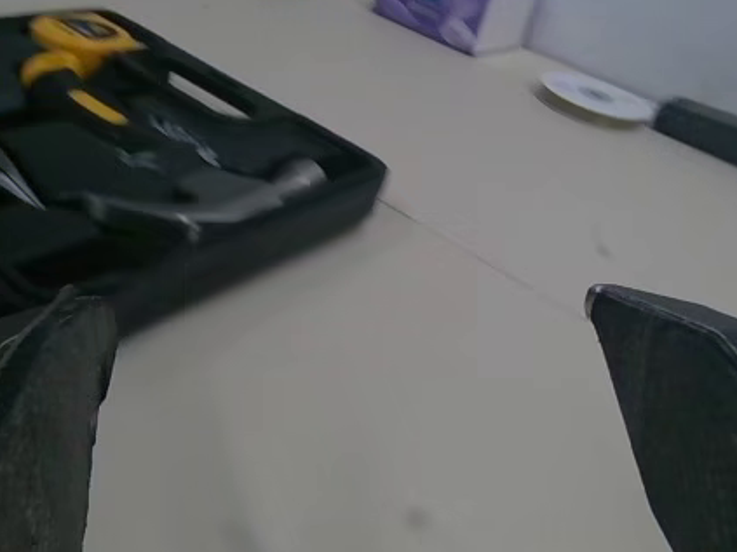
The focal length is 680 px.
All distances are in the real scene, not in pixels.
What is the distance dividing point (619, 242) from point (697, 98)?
0.317m

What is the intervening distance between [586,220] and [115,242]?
0.856 ft

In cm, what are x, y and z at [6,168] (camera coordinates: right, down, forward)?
(-14.1, -4.2, 25.4)

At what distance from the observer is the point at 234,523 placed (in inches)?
7.17

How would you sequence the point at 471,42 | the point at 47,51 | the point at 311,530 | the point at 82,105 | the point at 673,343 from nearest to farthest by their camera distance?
the point at 673,343, the point at 311,530, the point at 82,105, the point at 47,51, the point at 471,42

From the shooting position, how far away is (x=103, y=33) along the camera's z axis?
0.367 meters

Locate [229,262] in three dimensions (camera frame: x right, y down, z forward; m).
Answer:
(-0.052, -0.005, 0.251)

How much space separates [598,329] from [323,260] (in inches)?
7.80

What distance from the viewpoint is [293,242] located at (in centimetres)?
28.2

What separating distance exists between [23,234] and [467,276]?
7.30 inches

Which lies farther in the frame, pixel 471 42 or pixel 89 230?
pixel 471 42

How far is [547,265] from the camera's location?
0.341 meters

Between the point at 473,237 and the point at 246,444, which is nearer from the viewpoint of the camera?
the point at 246,444

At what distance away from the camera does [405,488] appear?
0.208 metres

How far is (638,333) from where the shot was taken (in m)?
0.091

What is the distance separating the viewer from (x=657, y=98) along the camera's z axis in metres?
0.634

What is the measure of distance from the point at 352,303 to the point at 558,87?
0.363 metres

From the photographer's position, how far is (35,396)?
6.8 cm

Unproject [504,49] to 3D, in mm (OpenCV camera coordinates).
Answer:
(130, -217, 657)

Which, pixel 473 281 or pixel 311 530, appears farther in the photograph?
pixel 473 281

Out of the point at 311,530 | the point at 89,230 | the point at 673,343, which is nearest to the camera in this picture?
the point at 673,343

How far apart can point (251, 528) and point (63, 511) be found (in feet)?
0.378

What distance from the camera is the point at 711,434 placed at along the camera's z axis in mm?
76
